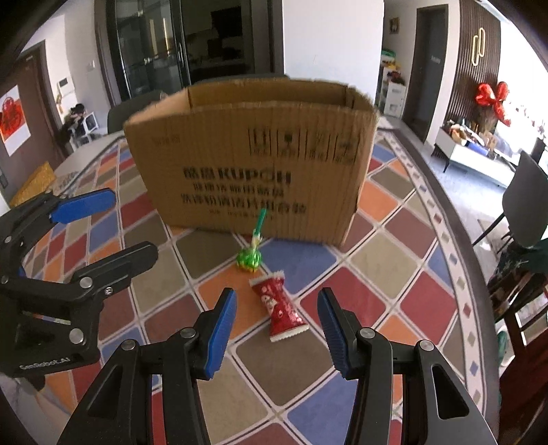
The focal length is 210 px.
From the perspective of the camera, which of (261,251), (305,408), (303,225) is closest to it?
(305,408)

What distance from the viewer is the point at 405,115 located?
8.210 feet

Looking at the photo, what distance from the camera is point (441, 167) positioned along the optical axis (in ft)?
5.633

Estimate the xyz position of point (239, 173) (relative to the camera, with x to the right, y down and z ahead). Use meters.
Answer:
(-0.033, -0.054, 0.175)

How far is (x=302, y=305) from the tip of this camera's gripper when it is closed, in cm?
7.6

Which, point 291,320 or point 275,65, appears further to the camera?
point 275,65

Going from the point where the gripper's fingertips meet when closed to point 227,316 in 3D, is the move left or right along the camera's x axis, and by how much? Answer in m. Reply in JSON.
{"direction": "left", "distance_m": 0.026}

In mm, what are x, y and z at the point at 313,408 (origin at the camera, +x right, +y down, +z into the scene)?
(31, 144, 131)

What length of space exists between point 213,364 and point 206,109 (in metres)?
0.161

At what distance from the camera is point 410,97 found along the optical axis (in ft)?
7.300

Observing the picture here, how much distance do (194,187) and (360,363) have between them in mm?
199

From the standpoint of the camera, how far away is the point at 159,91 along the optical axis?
65.2 centimetres

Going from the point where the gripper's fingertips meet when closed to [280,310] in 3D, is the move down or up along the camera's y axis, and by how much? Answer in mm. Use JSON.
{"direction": "down", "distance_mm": 27}

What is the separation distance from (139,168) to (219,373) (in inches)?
8.68

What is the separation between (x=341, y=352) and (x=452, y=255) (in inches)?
10.30

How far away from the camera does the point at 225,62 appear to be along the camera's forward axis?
92.85 inches

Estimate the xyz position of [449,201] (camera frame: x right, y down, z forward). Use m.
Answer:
(0.309, -0.061, 0.282)

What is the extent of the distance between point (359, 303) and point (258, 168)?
0.521 feet

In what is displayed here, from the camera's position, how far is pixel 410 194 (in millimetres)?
294

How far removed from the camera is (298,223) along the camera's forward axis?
21.3 cm

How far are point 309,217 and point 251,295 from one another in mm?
96

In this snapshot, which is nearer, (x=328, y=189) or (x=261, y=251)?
(x=328, y=189)

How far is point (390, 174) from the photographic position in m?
0.329

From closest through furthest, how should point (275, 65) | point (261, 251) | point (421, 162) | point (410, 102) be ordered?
point (261, 251) < point (421, 162) < point (275, 65) < point (410, 102)

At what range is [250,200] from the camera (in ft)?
0.650

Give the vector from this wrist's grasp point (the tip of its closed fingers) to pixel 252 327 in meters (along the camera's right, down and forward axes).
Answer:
(-0.023, 0.048, 0.053)

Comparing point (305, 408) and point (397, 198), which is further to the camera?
point (397, 198)
